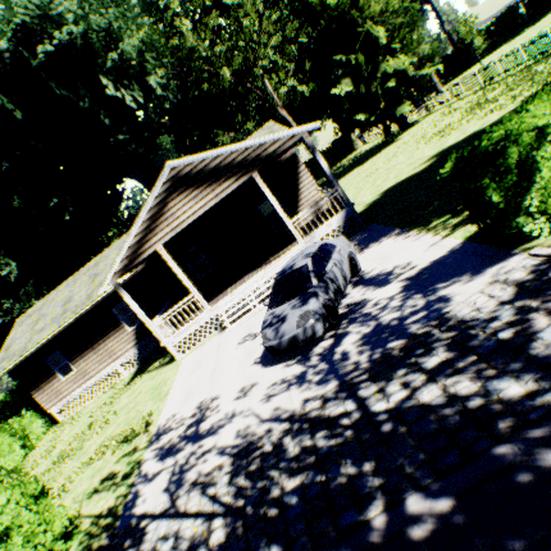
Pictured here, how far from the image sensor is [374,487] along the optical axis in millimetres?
4983

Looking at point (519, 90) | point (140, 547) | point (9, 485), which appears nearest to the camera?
point (140, 547)

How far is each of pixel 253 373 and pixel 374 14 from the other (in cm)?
3620

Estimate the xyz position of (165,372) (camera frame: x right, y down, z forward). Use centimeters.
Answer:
(-493, 439, 1787)

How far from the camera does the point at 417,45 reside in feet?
118

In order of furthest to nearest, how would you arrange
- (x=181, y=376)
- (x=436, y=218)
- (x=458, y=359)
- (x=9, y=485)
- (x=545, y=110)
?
(x=181, y=376) → (x=436, y=218) → (x=9, y=485) → (x=545, y=110) → (x=458, y=359)

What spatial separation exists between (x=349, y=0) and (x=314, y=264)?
33.5m

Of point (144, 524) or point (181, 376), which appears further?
point (181, 376)

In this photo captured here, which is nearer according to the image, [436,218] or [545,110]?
[545,110]

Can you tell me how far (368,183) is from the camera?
27.5 m

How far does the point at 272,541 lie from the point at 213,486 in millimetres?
2435

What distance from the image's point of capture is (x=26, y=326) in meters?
25.0

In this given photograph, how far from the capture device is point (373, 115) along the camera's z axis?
37224 millimetres

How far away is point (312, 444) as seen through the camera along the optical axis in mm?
6573

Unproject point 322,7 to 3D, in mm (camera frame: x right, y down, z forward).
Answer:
(3771, -21975, 36346)

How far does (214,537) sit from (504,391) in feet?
15.3

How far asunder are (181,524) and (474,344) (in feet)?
19.0

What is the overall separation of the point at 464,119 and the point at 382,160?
8399 mm

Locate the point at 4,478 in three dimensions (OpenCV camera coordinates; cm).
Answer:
(-1431, 1074, 2026)

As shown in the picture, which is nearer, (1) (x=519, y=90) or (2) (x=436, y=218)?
(2) (x=436, y=218)

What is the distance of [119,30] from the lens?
29.1m

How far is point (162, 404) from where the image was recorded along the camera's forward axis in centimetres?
1403

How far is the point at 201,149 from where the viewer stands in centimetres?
4772
